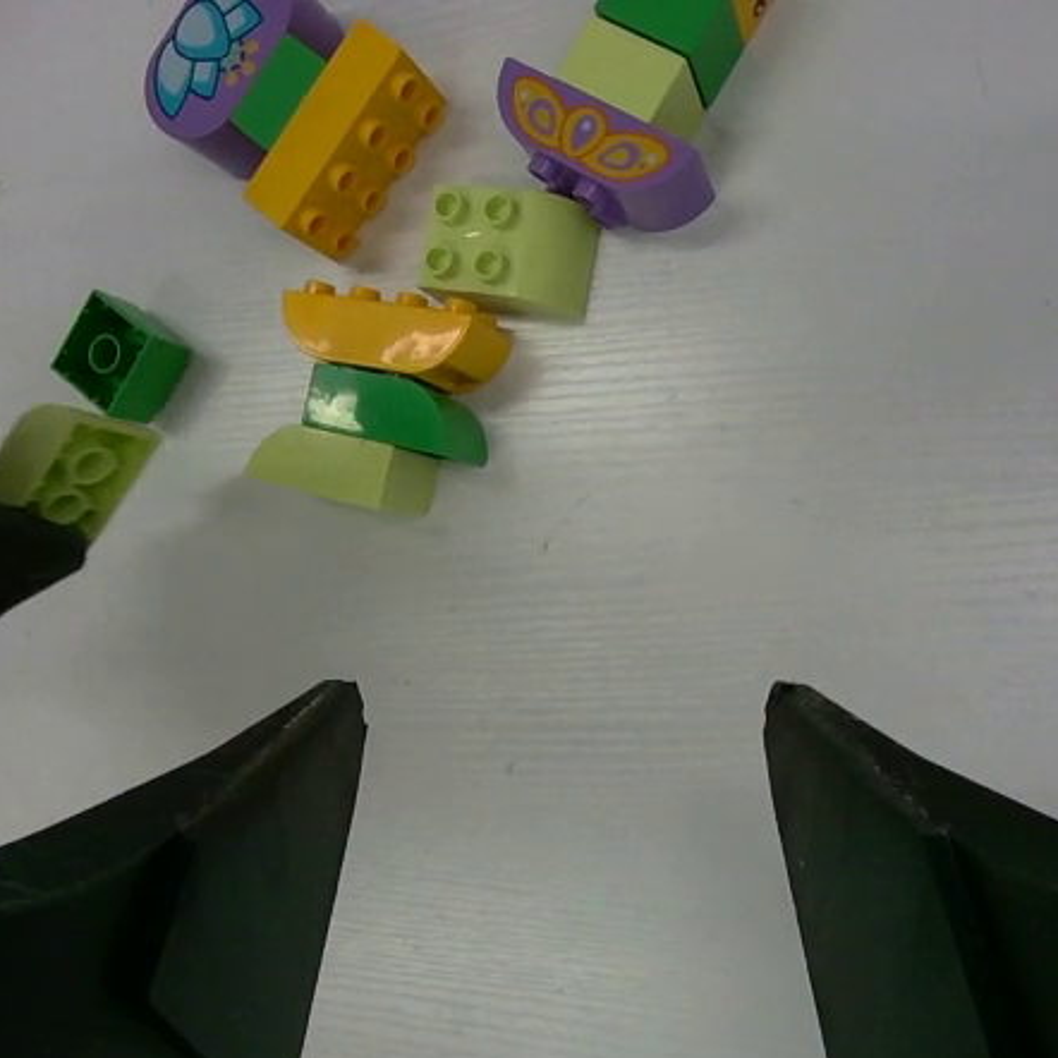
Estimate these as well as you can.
Question: Suppose a light puff of air blows the yellow lego at [345, 144] slightly toward the camera's right. Do the yellow lego at [345, 144] and the light green brick at [511, 250] end up closer together or further apart? Return JSON.
Answer: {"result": "closer together"}

Question: If you cut the photo vertically between the light green brick at [511, 250] and the yellow lego at [345, 144], would the yellow lego at [345, 144] be on the right-hand piece? Return JSON.
Answer: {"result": "no"}

